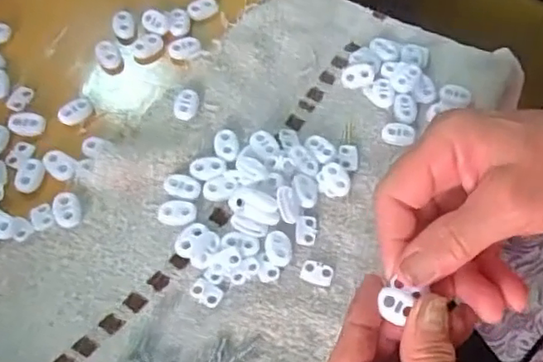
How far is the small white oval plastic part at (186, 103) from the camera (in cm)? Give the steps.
Opposite edges: (186, 88), (186, 121)
Real size ~ 2.2 cm
Apparent size = 121 - 88 = 33 px
Focal length ~ 620 px
Depth = focal length * real size / apparent size = 620 * 2.2 / 33 = 41.3 cm
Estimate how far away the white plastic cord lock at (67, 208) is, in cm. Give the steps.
Opposite edges: (66, 191), (66, 229)
Real size ~ 2.2 cm
Apparent size = 229 - 191 = 38 px
Depth = focal length * real size / apparent size = 620 * 2.2 / 38 = 35.9 cm
